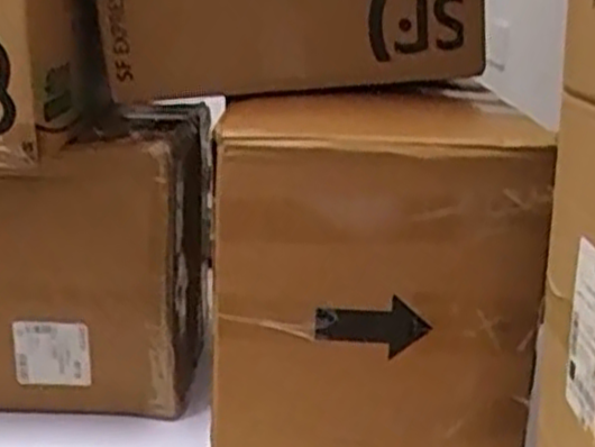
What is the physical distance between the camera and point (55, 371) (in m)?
0.931

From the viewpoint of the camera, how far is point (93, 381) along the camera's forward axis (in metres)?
0.934

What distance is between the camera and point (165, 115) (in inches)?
35.27

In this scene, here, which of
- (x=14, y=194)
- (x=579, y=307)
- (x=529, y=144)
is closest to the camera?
(x=579, y=307)

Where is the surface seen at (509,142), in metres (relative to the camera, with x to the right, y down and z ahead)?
(0.189, -0.073, 0.755)

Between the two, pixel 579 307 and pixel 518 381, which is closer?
pixel 579 307

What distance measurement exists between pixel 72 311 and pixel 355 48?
0.415 meters

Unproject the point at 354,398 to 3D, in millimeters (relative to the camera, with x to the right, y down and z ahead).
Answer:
(54, 167, 803)

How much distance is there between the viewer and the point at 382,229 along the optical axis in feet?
2.527

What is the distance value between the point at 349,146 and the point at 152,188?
0.763 feet

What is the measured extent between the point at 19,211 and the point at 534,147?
523 mm

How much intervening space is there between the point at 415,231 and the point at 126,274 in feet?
1.027

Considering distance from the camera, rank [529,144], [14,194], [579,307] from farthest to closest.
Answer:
[14,194]
[529,144]
[579,307]

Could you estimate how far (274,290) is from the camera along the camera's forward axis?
0.782 metres

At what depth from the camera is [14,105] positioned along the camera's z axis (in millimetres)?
767

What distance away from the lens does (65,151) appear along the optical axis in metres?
0.863

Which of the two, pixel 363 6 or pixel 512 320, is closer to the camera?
pixel 512 320

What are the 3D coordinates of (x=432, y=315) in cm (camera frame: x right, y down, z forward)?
(12.7, 8.6, 78.7)

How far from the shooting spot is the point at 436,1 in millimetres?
874

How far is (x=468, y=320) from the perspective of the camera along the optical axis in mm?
785

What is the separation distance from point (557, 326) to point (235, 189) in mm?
309

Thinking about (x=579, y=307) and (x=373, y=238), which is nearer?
(x=579, y=307)

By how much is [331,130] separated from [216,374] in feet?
0.850
